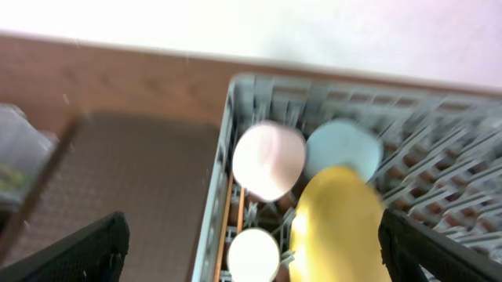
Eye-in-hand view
how far ahead of the gripper tips is the grey rack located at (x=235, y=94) along its axis
Roughly is fine.

35 centimeters

which one closer to gripper, the large brown serving tray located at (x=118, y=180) or the white bowl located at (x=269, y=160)?

the white bowl

Please say if the grey rack is on the left or right of the tool.

left

